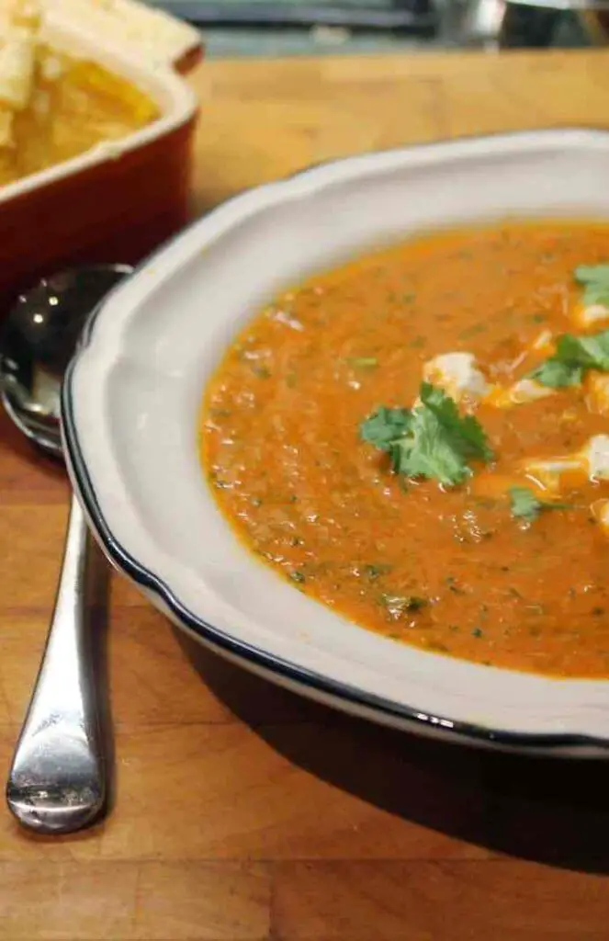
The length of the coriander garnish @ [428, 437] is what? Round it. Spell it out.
three centimetres
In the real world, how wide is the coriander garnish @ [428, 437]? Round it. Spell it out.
two centimetres
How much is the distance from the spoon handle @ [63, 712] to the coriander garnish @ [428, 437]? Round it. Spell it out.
eleven centimetres
